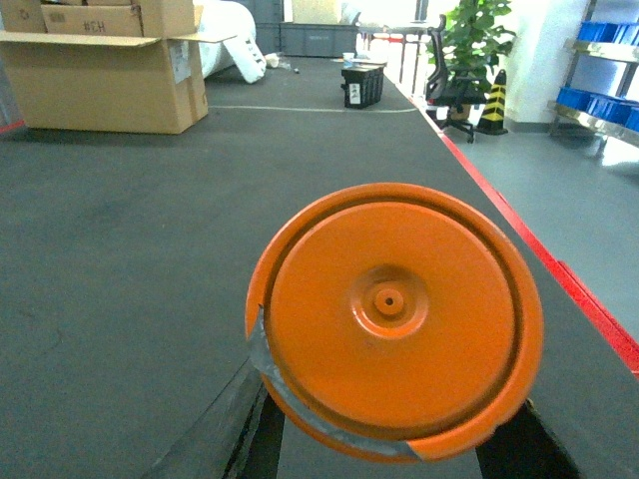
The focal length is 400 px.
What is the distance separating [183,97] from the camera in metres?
1.15

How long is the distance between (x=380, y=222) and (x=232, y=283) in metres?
0.51

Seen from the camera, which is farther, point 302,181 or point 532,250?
point 302,181

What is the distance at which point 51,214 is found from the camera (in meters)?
0.72

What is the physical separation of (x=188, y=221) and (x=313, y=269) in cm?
69.0

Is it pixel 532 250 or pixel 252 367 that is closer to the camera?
pixel 252 367

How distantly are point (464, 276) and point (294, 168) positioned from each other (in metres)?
0.92

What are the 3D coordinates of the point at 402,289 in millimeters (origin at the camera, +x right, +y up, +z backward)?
(13, -7, -68)

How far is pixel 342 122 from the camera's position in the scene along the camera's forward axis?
51.68 inches

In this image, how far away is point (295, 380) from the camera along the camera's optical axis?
0.07 m

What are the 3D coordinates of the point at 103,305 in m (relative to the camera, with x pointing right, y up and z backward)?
(-0.283, -0.073, -0.506)

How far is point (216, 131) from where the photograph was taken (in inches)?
46.99

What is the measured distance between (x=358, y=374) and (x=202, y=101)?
1.39 meters

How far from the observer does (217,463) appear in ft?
0.20

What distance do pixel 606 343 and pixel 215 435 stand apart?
547 millimetres

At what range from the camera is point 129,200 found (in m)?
0.78

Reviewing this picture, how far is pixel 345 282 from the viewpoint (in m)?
0.07

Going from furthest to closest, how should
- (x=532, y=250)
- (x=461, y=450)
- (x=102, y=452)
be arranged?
1. (x=532, y=250)
2. (x=102, y=452)
3. (x=461, y=450)

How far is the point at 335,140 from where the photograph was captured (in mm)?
1146

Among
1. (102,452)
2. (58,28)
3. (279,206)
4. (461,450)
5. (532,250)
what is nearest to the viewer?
(461,450)

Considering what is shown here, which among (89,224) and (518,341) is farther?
(89,224)

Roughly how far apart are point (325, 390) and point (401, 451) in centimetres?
1.6

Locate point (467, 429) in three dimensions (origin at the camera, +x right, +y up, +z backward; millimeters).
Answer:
(23, -30, -66)
